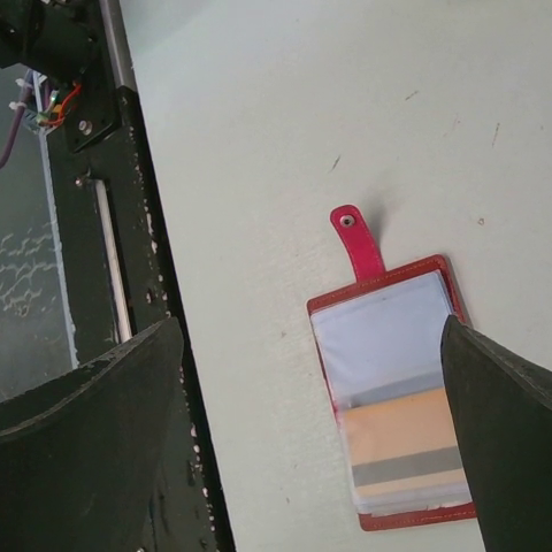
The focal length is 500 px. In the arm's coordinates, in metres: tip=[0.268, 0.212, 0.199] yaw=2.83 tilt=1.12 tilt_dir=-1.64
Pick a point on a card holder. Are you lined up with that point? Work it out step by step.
Card holder: at (376, 319)
Spot straight below the gripper: (444, 346)
Gap right in the picture ≈ -0.043 m
Gap up in the picture ≈ 0.018 m
Picture right, in the arm's axes = (cos(yaw), sin(yaw)) = (cos(2.83), sin(2.83)) = (-0.952, 0.307)
Picture up, in the arm's axes = (-sin(yaw), cos(yaw)) = (-0.307, -0.952)
Move = gap right × picture right + gap up × picture up = -0.043 × (-0.952, 0.307) + 0.018 × (-0.307, -0.952) = (0.035, -0.030) m
Goal = tip + move = (0.268, 0.212) + (0.035, -0.030) = (0.303, 0.182) m
Distance to move = √(0.035² + (-0.030)²) = 0.046 m
Lined up (within 0.02 m)? 0.046 ≥ 0.02, so no
